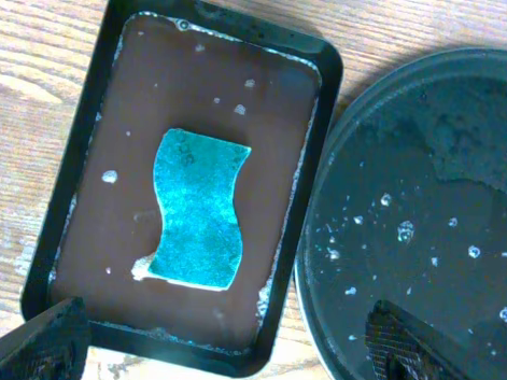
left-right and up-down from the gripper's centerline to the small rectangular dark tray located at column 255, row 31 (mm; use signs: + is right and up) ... 21, 66
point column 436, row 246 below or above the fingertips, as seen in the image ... above
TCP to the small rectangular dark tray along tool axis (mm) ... 245
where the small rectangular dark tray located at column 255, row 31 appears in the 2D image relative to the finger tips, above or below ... above
